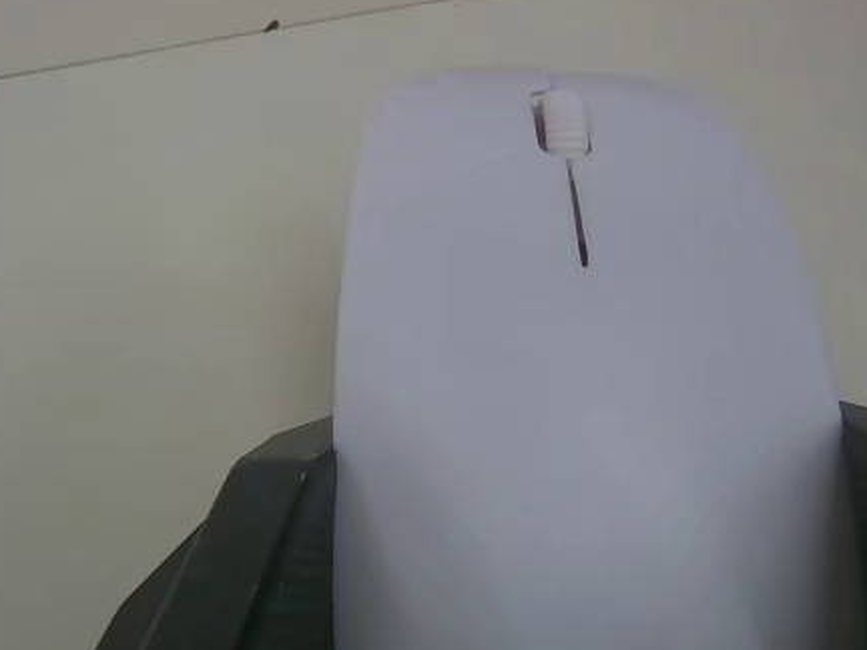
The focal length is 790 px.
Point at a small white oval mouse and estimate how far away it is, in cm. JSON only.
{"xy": [601, 636], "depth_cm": 7.4}
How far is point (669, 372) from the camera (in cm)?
8.8
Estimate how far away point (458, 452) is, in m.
0.082
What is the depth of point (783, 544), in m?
0.080
